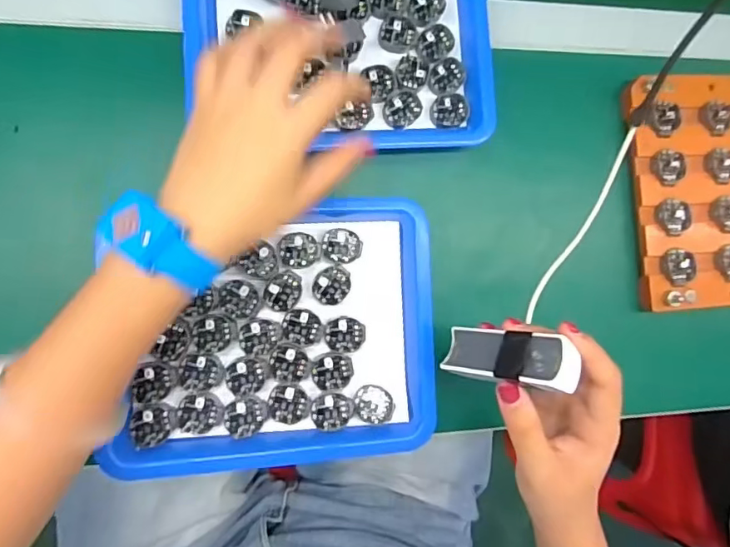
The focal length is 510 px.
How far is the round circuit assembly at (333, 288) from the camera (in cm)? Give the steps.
Edge pixels: (331, 265), (331, 305)
True span ≈ 2.9 cm
Span in the image = 305 - 265 = 40 px
Depth = focal length · true span / span in the image = 510 · 2.9 / 40 = 37.0 cm
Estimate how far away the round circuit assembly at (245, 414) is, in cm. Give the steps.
Edge pixels: (223, 416), (267, 416)
True span ≈ 3.0 cm
Span in the image = 267 - 223 = 44 px
Depth = focal length · true span / span in the image = 510 · 3.0 / 44 = 34.8 cm
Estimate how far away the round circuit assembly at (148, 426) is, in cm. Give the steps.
Edge pixels: (128, 426), (173, 426)
True span ≈ 2.9 cm
Span in the image = 173 - 128 = 45 px
Depth = focal length · true span / span in the image = 510 · 2.9 / 45 = 32.9 cm
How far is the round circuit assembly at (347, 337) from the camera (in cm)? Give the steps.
Edge pixels: (324, 335), (365, 335)
True span ≈ 2.9 cm
Span in the image = 365 - 324 = 41 px
Depth = focal length · true span / span in the image = 510 · 2.9 / 41 = 36.1 cm
